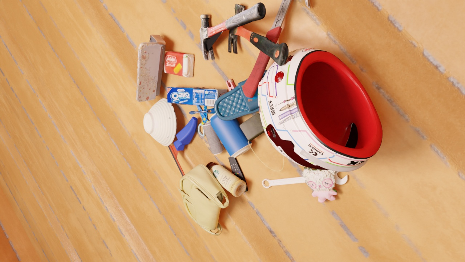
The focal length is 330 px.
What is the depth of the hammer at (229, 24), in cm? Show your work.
Opposite edges: (199, 30), (264, 16)
Actual size parallel to the image plane ≈ 18.1 cm
Size in the image = √((264 - 199)² + (30 - 16)²) = 66 px
Distance = focal length × actual size / size in the image = 330 × 18.1 / 66 = 90.5 cm
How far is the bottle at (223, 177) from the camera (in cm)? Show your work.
Opposite edges: (207, 163), (244, 192)
Actual size parallel to the image plane ≈ 15.5 cm
Size in the image = √((244 - 207)² + (192 - 163)²) = 47 px
Distance = focal length × actual size / size in the image = 330 × 15.5 / 47 = 108.8 cm
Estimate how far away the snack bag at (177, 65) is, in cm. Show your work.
Opposite edges: (163, 64), (193, 64)
Actual size parallel to the image plane ≈ 10.3 cm
Size in the image = 193 - 163 = 30 px
Distance = focal length × actual size / size in the image = 330 × 10.3 / 30 = 113.3 cm
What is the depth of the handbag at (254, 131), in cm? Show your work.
Opposite edges: (247, 119), (278, 171)
Actual size parallel to the image plane ≈ 18.0 cm
Size in the image = √((278 - 247)² + (171 - 119)²) = 61 px
Distance = focal length × actual size / size in the image = 330 × 18.0 / 61 = 97.4 cm
